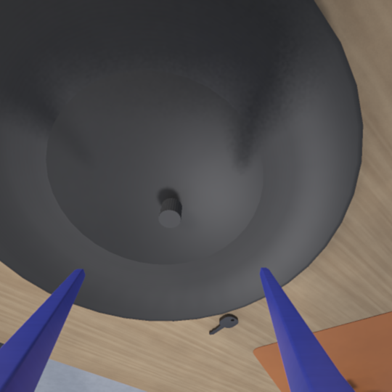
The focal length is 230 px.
Operator: What horizontal-and-vertical displacement aligns the gripper with the plate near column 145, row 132? (in m)
Robot: 0.02 to the left, 0.06 up
Operator: how far are the fingertips from the key? (in m) Number only.
Robot: 0.17
Operator: What is the remaining forward travel for the fingers to reach the plate? (in m) Number only.
Robot: 0.06
